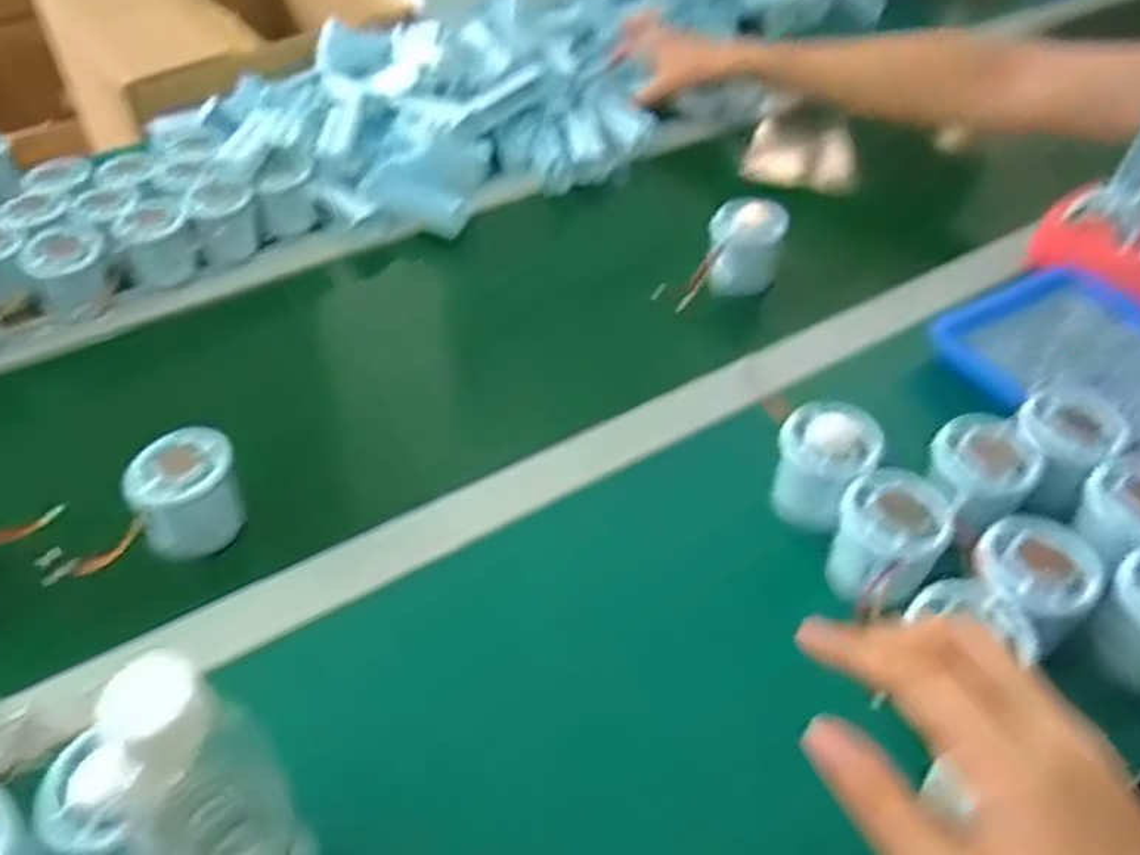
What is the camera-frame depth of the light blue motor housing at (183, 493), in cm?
55.5
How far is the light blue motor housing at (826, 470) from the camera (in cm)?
55.9
